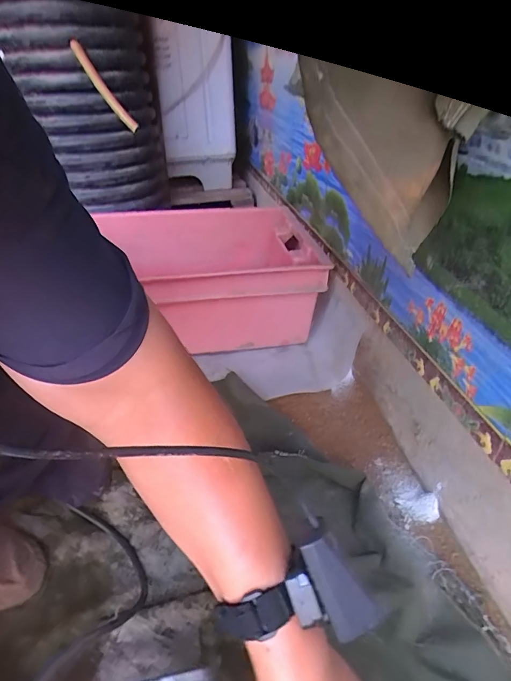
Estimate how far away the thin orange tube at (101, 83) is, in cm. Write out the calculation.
Opposite edges: (70, 41), (135, 132)
True size ≈ 25.0 cm
Size in the image = √((135 − 70)² + (132 − 41)²) = 112 px
Focal length ≈ 410 px
Depth = focal length × true size ÷ size in the image = 410 × 25.0 ÷ 112 = 91.5 cm
